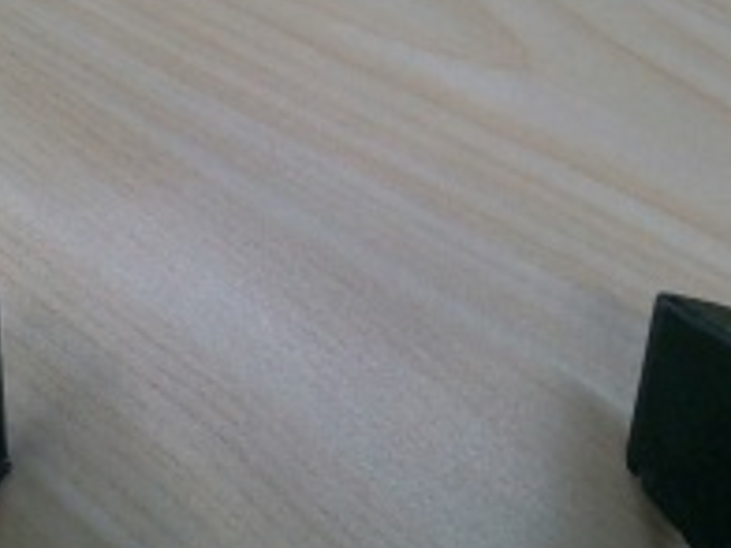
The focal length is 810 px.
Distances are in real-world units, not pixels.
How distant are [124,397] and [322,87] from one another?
6.0 cm

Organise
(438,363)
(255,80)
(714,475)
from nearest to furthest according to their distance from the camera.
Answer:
1. (714,475)
2. (438,363)
3. (255,80)

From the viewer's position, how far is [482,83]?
137mm

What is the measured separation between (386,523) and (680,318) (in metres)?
0.041

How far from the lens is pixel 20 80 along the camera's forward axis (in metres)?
0.125

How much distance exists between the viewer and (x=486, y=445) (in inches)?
4.19

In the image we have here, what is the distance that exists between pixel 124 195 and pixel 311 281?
0.031 metres

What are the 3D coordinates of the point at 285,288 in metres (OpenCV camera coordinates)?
(-0.012, 0.002, 0.113)

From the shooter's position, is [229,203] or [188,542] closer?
[188,542]

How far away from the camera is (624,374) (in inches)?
4.49

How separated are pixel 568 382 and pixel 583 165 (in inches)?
1.45

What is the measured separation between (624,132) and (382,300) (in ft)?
0.167

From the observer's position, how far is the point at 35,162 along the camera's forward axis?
0.386 ft

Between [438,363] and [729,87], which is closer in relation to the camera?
[438,363]

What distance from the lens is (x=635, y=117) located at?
5.42 inches

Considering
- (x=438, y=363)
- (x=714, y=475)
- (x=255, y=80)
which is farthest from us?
(x=255, y=80)

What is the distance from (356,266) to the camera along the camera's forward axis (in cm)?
11.7

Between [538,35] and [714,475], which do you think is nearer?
[714,475]

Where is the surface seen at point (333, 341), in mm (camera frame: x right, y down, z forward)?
(-5, 9, 111)

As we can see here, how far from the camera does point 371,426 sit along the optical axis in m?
0.105

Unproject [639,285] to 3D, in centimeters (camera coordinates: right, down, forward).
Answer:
(3.8, 0.2, 12.2)

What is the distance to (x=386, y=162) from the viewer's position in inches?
4.98

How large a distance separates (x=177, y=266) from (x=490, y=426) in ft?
0.155
